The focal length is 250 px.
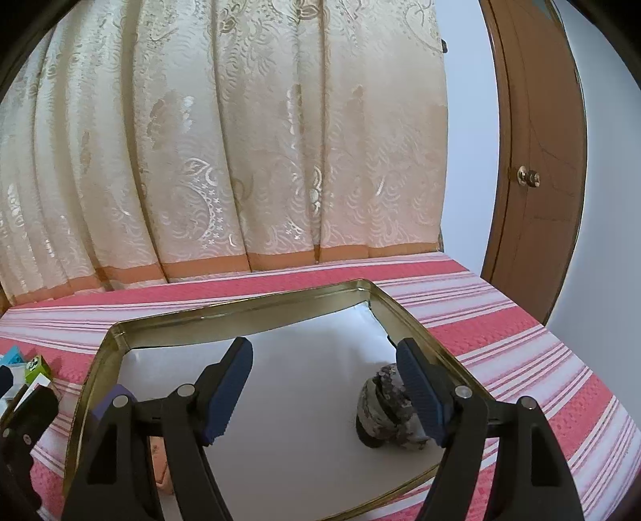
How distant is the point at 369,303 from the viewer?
274 millimetres

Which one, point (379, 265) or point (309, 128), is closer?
point (309, 128)

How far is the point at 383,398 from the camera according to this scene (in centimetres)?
13.9

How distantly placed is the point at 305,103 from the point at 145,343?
0.363 m

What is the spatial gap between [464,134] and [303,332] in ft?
1.798

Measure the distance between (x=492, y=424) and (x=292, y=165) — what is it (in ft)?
1.168

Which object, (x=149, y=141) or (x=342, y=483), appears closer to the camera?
(x=342, y=483)

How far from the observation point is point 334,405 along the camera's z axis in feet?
0.579

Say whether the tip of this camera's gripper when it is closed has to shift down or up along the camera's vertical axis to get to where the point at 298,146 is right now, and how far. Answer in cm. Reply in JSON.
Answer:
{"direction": "up", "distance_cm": 21.9}

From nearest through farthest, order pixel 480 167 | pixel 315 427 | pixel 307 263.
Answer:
pixel 315 427
pixel 307 263
pixel 480 167

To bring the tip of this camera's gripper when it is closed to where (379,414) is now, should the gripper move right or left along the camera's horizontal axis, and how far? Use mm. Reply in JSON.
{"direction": "right", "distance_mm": 34}

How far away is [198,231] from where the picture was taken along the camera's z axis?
1.130 ft

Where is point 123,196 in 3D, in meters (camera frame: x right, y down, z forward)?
(-0.308, -0.122, 0.272)

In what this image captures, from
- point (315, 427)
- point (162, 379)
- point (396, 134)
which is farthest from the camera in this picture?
point (396, 134)

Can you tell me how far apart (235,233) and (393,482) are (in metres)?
0.369

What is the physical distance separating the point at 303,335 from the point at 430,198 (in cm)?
33.7

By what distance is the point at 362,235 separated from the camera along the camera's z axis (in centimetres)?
41.7

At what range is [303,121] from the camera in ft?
0.980

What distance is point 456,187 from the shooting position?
49.0cm

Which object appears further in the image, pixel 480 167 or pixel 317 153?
pixel 480 167

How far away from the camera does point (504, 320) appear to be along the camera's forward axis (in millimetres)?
267

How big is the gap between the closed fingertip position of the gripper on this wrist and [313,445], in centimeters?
8.5

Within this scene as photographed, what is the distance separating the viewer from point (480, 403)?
0.061 m

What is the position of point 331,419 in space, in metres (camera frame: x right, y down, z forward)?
(0.006, 0.109, 0.165)

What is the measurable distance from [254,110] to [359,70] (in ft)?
0.538

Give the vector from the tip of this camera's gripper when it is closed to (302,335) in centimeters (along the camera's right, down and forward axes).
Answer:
(-2.3, 2.5, 11.9)

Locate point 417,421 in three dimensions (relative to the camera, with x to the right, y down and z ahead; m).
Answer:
(0.061, 0.094, 0.131)
